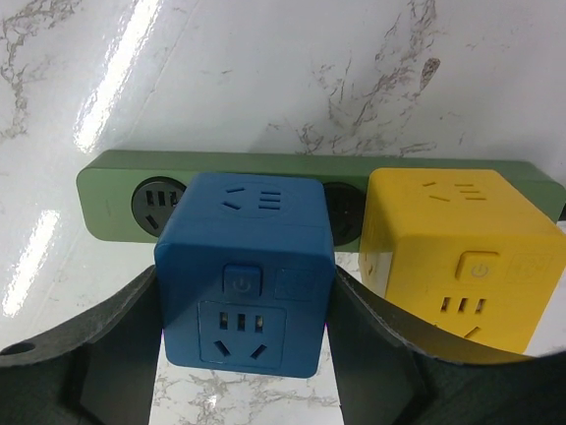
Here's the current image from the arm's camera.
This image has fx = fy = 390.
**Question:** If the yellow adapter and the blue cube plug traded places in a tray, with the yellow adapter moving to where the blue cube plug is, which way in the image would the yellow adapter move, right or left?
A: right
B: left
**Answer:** B

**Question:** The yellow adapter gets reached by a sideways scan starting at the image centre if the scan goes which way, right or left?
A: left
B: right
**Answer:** B

